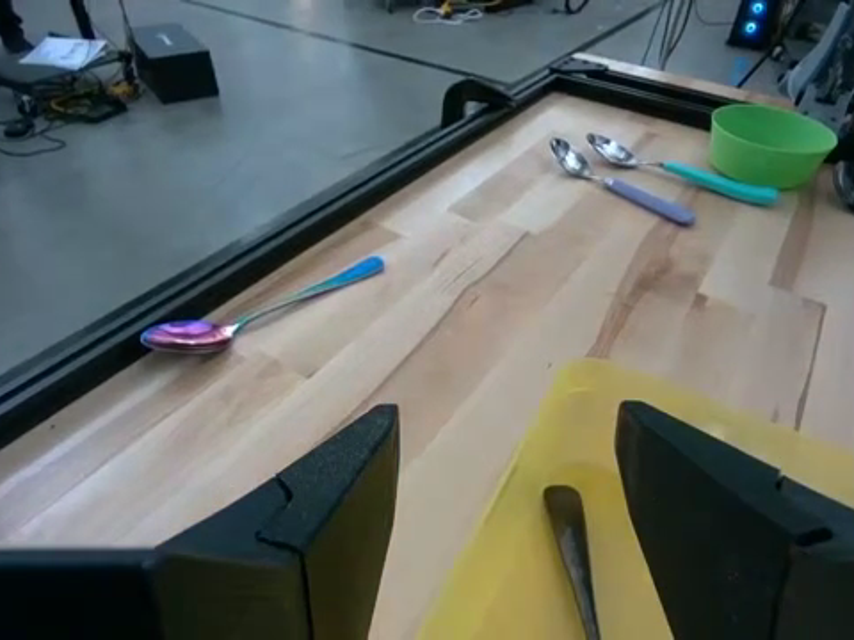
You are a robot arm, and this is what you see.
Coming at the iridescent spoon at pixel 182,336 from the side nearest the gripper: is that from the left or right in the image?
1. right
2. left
1
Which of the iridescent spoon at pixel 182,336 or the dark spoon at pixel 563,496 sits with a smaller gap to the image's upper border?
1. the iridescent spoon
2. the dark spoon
1
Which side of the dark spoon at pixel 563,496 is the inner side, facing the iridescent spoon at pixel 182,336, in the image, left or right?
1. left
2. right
1
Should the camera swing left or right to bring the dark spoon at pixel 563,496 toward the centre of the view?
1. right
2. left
1
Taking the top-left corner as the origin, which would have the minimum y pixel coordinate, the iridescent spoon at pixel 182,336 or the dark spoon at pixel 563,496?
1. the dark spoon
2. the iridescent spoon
2
